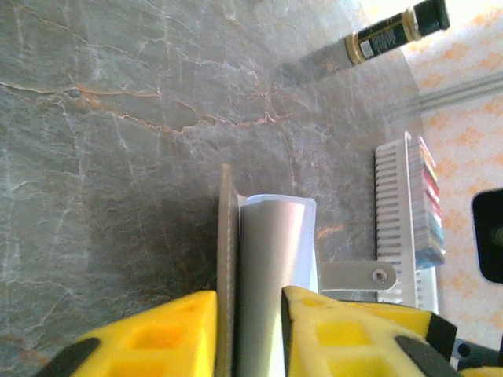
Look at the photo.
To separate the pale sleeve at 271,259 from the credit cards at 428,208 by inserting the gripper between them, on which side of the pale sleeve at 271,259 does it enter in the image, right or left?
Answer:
right
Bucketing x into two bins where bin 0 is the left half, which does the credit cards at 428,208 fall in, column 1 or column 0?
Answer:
column 1
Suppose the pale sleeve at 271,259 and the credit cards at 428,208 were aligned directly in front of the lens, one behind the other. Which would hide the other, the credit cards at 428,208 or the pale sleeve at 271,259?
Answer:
the pale sleeve
